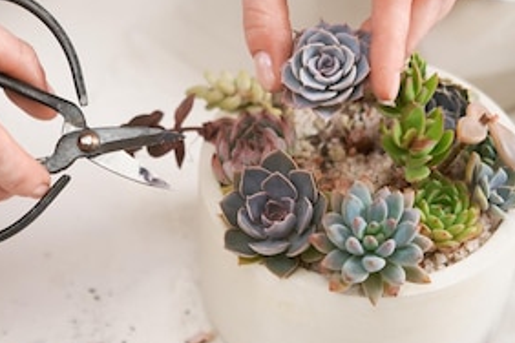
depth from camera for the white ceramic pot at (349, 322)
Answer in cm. 84.2
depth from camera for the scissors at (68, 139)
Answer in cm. 83.4
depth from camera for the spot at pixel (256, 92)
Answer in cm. 88.1
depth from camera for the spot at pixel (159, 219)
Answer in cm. 97.4
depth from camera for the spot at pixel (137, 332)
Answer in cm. 92.0
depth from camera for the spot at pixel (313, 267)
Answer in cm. 84.0
